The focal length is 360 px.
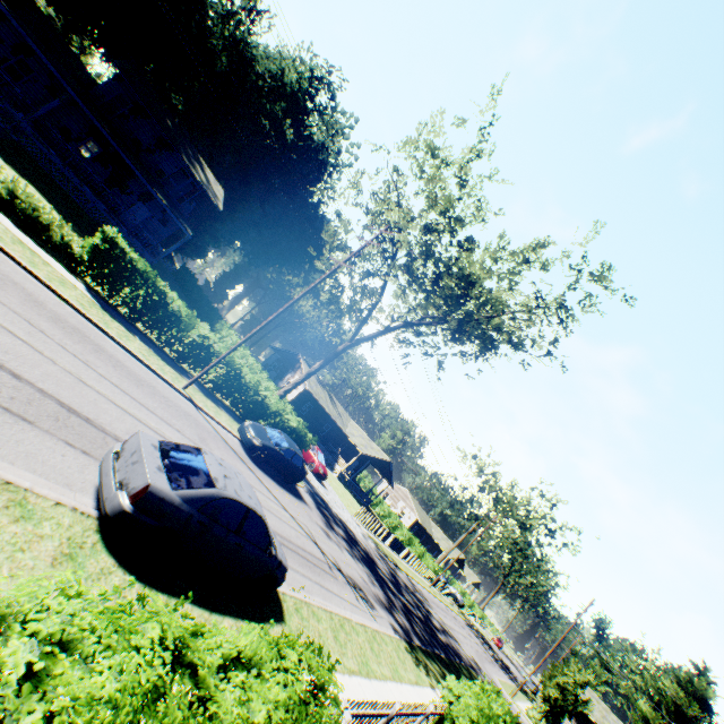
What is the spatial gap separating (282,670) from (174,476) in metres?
3.46

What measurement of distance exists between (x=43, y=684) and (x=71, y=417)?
6.71 m

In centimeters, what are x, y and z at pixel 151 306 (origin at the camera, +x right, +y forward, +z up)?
(-938, 1609, 249)

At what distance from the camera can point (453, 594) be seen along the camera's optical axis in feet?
203

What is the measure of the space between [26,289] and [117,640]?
1114 cm

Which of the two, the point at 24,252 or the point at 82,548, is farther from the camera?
the point at 24,252

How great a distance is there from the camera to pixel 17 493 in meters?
4.85

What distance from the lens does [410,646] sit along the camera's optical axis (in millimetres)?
16094

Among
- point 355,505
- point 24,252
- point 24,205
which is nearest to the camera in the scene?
point 24,252

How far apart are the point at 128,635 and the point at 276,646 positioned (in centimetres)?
215

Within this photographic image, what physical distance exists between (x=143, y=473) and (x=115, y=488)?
45cm

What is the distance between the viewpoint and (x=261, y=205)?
5788 centimetres

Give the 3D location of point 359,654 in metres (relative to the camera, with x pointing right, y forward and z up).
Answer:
(-0.08, 10.64, -8.60)

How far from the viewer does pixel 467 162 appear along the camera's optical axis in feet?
57.2

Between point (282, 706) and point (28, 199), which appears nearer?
point (282, 706)

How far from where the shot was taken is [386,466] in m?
50.2

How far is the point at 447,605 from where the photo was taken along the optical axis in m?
45.4

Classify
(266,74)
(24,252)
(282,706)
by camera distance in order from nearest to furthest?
(282,706), (24,252), (266,74)

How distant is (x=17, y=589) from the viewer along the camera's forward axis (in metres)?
2.18

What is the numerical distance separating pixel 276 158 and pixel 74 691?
183 ft

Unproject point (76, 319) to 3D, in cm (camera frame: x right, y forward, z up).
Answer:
(-892, 1130, 132)

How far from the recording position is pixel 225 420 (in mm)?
17688
